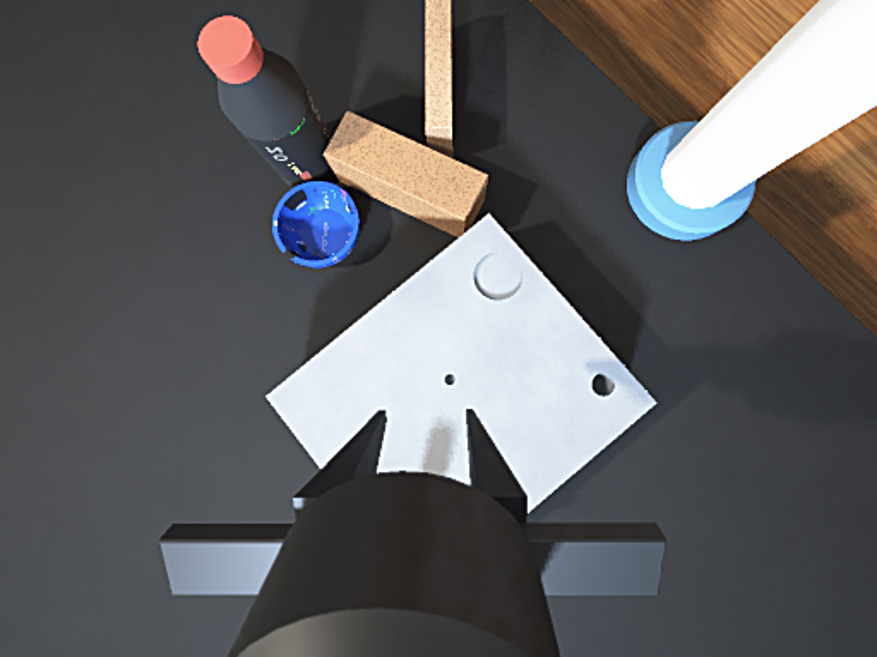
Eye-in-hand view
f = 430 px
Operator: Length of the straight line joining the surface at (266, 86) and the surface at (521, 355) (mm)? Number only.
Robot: 224
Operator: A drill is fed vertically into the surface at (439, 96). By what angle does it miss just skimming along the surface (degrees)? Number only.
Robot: 90
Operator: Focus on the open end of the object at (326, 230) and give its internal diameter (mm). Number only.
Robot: 60
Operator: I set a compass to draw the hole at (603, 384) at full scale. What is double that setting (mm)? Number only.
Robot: 15
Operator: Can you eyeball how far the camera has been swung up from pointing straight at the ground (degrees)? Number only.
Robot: 7
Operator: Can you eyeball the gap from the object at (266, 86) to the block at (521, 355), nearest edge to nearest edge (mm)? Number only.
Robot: 121
